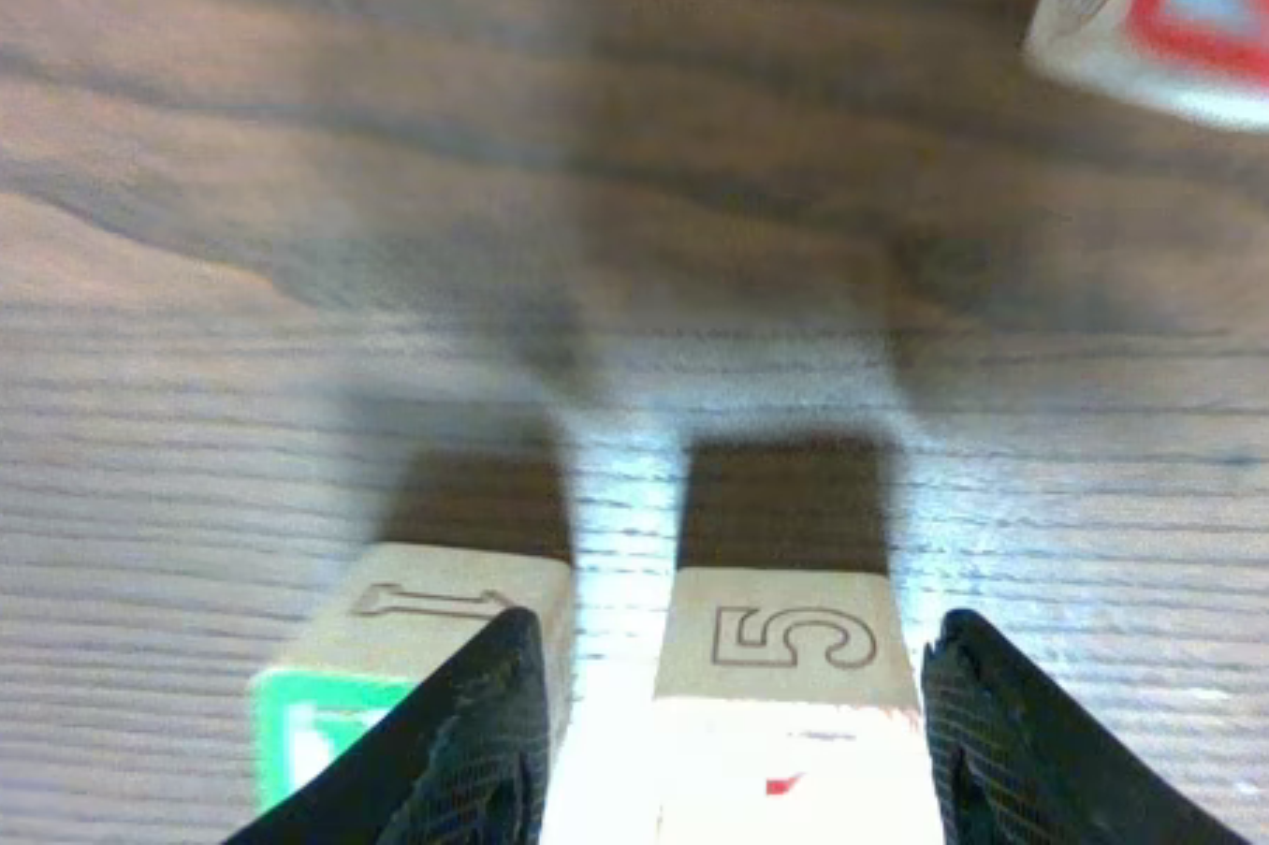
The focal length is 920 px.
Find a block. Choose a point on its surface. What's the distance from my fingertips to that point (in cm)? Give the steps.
Where the fingertips would meet: at (718, 664), depth ≈ 9.5 cm
Block: at (787, 706), depth ≈ 9.5 cm
Forward = object depth - fingertip depth = 9.5 - 9.5 = 0.0 cm
Right of the fingertips ≈ 0.7 cm
Down from the fingertips ≈ 0.4 cm
Total distance = √(forward² + right² + down²) = √(0.0² + 0.7² + 0.4²) = 0.8 cm
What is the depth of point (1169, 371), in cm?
11.7
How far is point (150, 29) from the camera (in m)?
0.111
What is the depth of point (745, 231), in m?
0.115
